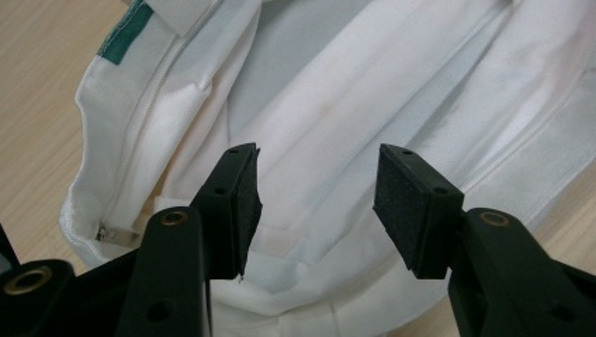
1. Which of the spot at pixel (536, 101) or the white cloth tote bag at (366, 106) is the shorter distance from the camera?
the spot at pixel (536, 101)
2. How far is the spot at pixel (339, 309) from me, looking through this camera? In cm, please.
roughly 13.0 cm
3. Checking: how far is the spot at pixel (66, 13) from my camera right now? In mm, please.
roughly 292 mm
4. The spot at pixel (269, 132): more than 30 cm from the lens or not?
no
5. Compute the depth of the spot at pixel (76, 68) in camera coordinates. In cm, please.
roughly 27.0 cm
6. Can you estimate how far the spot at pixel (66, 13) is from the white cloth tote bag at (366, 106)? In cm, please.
roughly 30.5 cm
